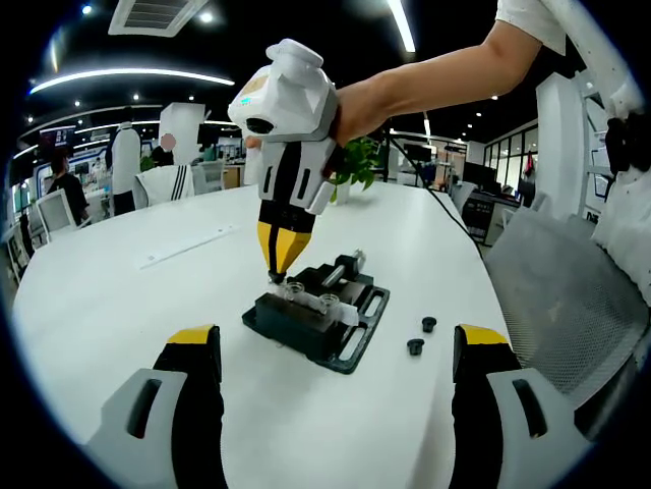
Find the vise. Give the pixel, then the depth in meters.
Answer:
(351, 317), 0.203 meters

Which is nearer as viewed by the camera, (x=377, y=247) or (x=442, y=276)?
(x=442, y=276)

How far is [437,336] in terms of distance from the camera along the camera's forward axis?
228mm

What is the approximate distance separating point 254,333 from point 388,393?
0.513 feet

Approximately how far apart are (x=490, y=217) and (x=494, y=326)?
2.779 metres

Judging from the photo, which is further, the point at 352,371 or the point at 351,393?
the point at 352,371

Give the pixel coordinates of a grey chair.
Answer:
(570,295)

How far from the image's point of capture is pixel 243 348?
0.193 m

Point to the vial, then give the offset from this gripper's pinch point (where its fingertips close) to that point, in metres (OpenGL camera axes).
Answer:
(296, 291), offset (-0.040, 0.004, -0.098)

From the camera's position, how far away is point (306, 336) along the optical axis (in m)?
0.183

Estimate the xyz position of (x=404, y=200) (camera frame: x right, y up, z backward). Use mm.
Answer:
(379, 200, -1080)

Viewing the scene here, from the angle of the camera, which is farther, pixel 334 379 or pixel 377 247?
pixel 377 247

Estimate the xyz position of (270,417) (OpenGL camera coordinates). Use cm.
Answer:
(-5.1, -14.6, -12.5)

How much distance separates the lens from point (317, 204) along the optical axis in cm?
18.4

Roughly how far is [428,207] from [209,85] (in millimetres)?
4536

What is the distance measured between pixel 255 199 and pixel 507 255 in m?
0.967

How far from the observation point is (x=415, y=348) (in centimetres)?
19.7

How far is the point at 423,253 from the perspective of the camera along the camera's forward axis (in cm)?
47.5

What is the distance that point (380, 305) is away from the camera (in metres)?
0.274

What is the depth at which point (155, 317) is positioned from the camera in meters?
0.199
